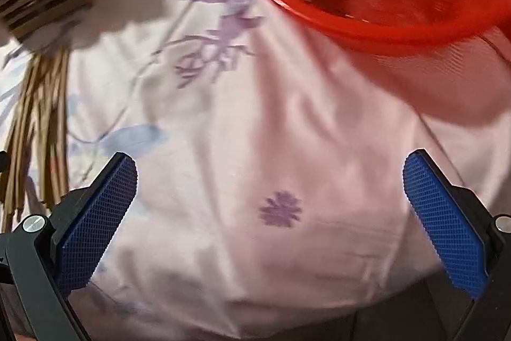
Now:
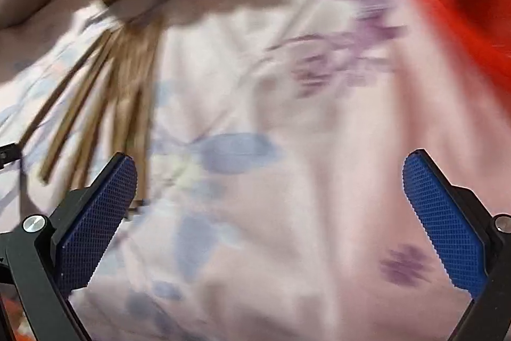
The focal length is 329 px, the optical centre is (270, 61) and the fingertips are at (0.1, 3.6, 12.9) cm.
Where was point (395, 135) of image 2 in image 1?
[259, 105]
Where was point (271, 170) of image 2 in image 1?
[160, 151]
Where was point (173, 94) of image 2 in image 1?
[79, 104]
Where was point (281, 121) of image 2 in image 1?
[166, 110]
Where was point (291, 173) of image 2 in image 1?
[177, 150]
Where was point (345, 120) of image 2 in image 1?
[217, 100]
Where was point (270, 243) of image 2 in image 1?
[166, 210]
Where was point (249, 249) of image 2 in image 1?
[151, 217]
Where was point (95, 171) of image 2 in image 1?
[31, 180]
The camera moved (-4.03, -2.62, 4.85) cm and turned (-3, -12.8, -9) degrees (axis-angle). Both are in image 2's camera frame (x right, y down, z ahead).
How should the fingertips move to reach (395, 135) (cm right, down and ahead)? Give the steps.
Match in image 1: (259, 105)
Lens distortion: too large to triangulate
Depth ≈ 20.5 cm
Right of the camera ≈ 8.4 cm
Down from the camera ≈ 4.9 cm
Offset = (right, down, depth) − fingertips = (8.4, 4.9, 20.5) − (0.1, 3.6, 12.9) = (8.3, 1.3, 7.6) cm
Between the fingers? no
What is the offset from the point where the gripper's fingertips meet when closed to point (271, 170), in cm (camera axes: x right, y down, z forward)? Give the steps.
Match in image 1: (160, 151)
Lens distortion: small
With the camera's turn undone = (160, 151) rotated by (3, 12.8, 9) degrees = (227, 117)
Shift in y = 117 − 170 = -53 px
Pixels from centre = 117 − 61 = 56 px
Depth = (focal length × move down − pixels from centre × move ahead) ÷ shift = (329 × (-2.62) − 56 × 4.85) ÷ (-53) = (-861.98 − 271.6) ÷ (-53) = -1133.58 ÷ (-53) = 21.4 cm
Right of the camera ≈ 0.1 cm
Down from the camera ≈ 7.3 cm
Offset = (right, down, depth) − fingertips = (0.1, 7.3, 21.4) − (0.1, 3.6, 12.9) = (0.0, 3.7, 8.5) cm
Between the fingers? no
